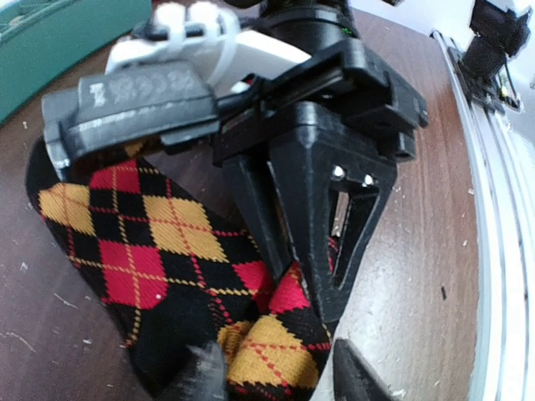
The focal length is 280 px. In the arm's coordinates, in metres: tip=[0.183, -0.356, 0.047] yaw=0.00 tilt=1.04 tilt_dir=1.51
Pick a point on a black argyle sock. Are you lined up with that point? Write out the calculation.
Black argyle sock: at (160, 242)
Spot straight below the gripper: (277, 351)
Error right in the image ~ -0.062 m
Error up in the image ~ 0.057 m
Image right, in the arm's axes = (cos(yaw), sin(yaw)) = (cos(0.00), sin(0.00)) = (1.000, 0.000)
Image up, in the arm's axes = (-sin(yaw), cos(yaw)) = (0.000, 1.000)
Move = error right * image right + error up * image up = -0.062 * (1.000, 0.000) + 0.057 * (0.000, 1.000) = (-0.062, 0.057) m
Target = tip + move = (0.183, -0.356) + (-0.062, 0.057) = (0.121, -0.299) m
Length of the move = sqrt((-0.062)**2 + 0.057**2) = 0.084 m
Lined up (within 0.02 m)? 0.084 >= 0.02, so no
